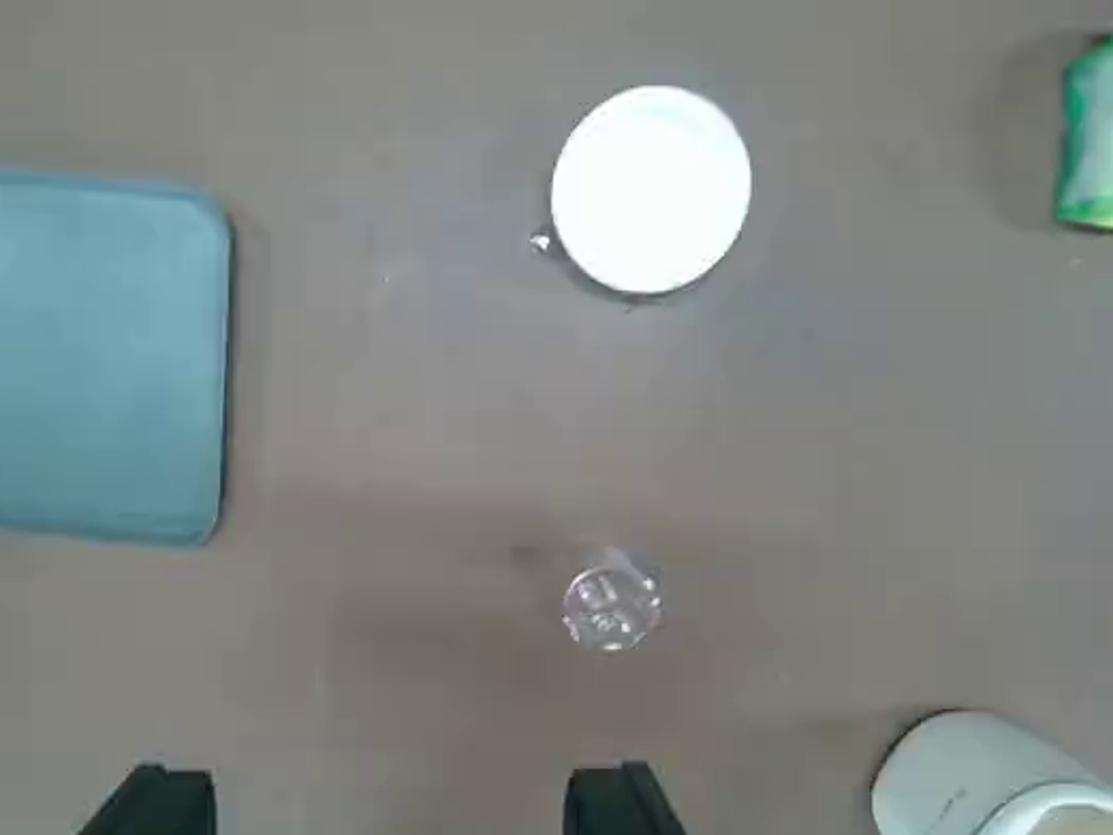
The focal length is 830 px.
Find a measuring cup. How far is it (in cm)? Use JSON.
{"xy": [616, 601], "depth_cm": 60.5}
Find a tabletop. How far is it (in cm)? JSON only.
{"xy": [400, 707], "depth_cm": 63.0}
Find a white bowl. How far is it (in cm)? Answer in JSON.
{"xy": [652, 188], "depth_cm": 53.4}
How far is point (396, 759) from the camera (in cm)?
63.9
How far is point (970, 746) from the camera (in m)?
0.550
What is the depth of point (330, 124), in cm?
54.8
